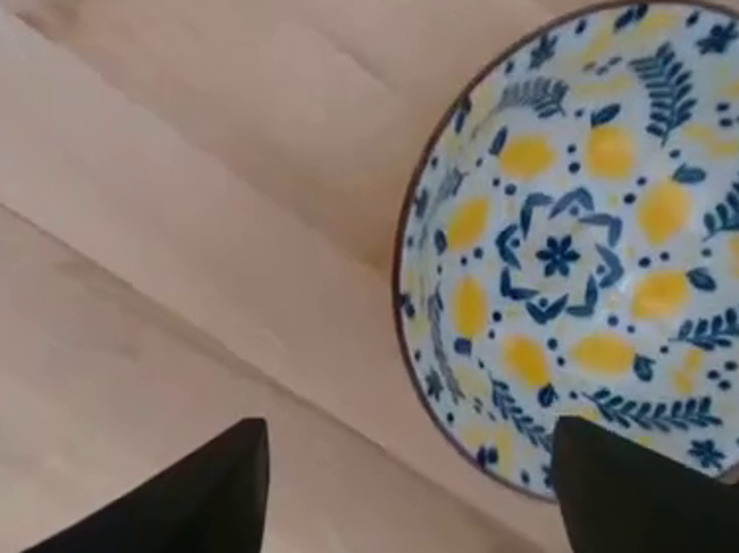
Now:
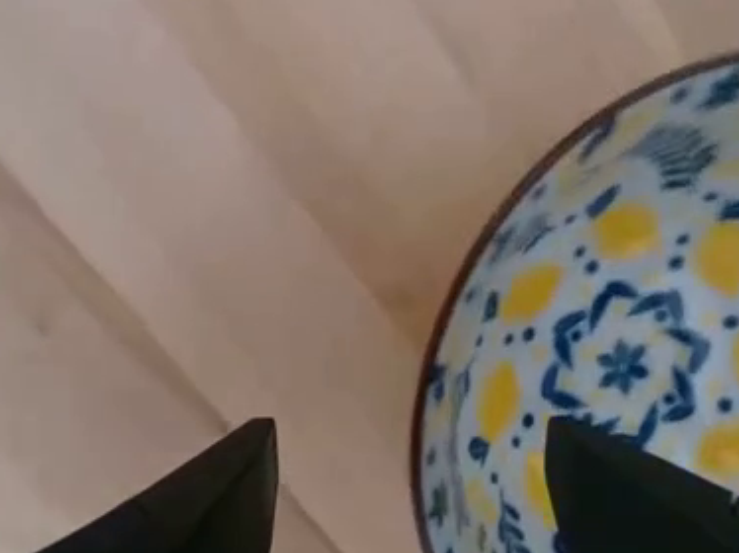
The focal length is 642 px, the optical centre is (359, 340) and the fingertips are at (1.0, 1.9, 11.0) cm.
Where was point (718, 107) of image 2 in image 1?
[543, 63]
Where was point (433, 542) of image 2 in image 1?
[435, 409]
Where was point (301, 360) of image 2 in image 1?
[310, 318]
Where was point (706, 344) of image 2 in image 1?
[617, 221]
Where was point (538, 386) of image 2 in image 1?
[497, 288]
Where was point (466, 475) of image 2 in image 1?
[455, 366]
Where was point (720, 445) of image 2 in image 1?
[648, 292]
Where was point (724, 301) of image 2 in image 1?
[620, 184]
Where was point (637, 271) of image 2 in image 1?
[546, 182]
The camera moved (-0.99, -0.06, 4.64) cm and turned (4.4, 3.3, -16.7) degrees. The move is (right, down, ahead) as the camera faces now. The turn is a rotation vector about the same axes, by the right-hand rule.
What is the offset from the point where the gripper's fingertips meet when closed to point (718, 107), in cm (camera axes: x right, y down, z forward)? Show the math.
Same point in image 1: (543, 63)
Lens distortion: small
Corrected for the turn = (543, 63) rotated by (-4.4, -3.3, 16.7) degrees = (561, 179)
Disparity in x = 561 − 718 = -157 px
Pixels from centre = 561 − 359 = 202 px
Depth = (focal length × move right − pixels from centre × move ahead) ÷ disparity = (642 × (-0.99) − 202 × 4.64) ÷ (-157) = (-635.58 − 937.28) ÷ (-157) = -1572.86 ÷ (-157) = 10.0 cm
Right of the camera = (x − centre x) × depth ÷ focal length = (718 − 359) × 10.0 ÷ 642 = 5.6 cm
Down from the camera = (y − centre y) × depth ÷ focal length = (107 − 340) × 10.0 ÷ 642 = -3.6 cm
From the fingertips = (right, down, depth) − fingertips = (5.6, -3.6, 10.0) − (1.0, 1.9, 11.0) = (4.6, -5.5, -1.0) cm
Between the fingers? no
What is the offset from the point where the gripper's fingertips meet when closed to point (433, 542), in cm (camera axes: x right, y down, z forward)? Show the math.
Same point in image 1: (435, 409)
Lens distortion: small
Corrected for the turn = (435, 409) rotated by (-4.4, -3.3, 16.7) degrees = (369, 472)
Disparity in y = 472 − 542 = -70 px
Pixels from centre = 472 − 340 = 132 px
Depth = (focal length × move down − pixels from centre × move ahead) ÷ disparity = (642 × (-0.06) − 132 × 4.64) ÷ (-70) = (-38.52 − 612.48) ÷ (-70) = -651 ÷ (-70) = 9.3 cm
Right of the camera = (x − centre x) × depth ÷ focal length = (433 − 359) × 9.3 ÷ 642 = 1.1 cm
Down from the camera = (y − centre y) × depth ÷ focal length = (542 − 340) × 9.3 ÷ 642 = 2.9 cm
From the fingertips = (right, down, depth) − fingertips = (1.1, 2.9, 9.3) − (1.0, 1.9, 11.0) = (0.1, 1.0, -1.7) cm
Between the fingers? yes
